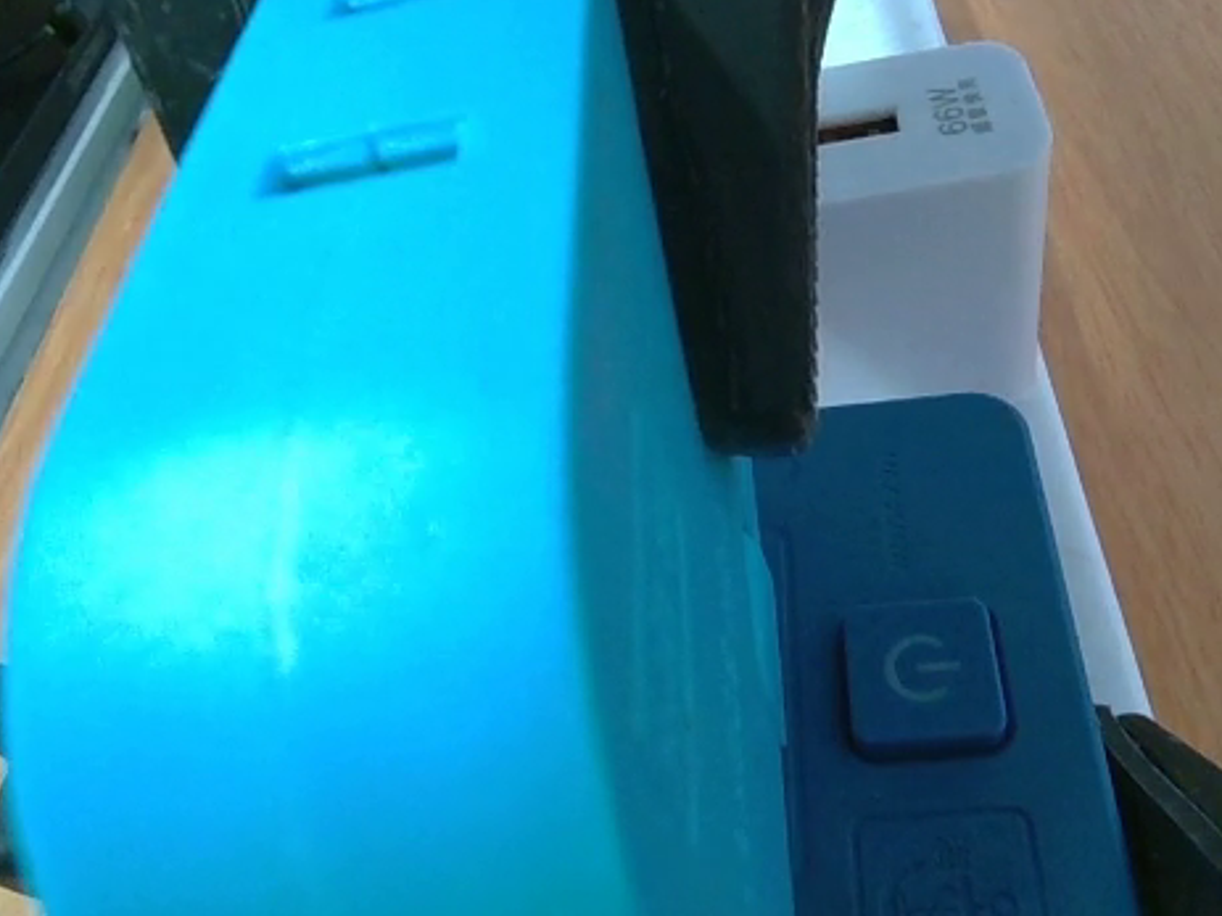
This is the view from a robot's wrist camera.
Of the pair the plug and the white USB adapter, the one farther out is the white USB adapter.
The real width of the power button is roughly 11mm.
